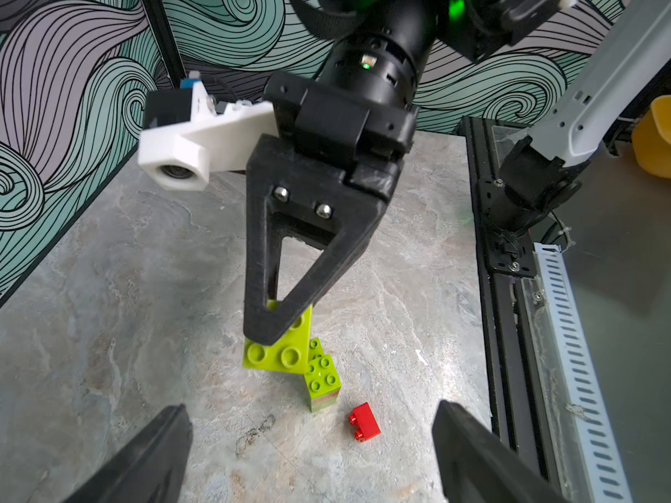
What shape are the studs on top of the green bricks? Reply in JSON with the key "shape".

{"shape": "round"}

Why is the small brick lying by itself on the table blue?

The small brick lying by itself is actually red, not blue.

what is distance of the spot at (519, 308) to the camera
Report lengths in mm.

442 millimetres.

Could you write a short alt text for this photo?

A black robot gripper holds a lime green toy brick above a mottled grey tabletop, with a swirl-patterned backdrop behind it.

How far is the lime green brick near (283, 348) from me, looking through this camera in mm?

134 millimetres.

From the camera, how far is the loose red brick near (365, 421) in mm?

316 millimetres.

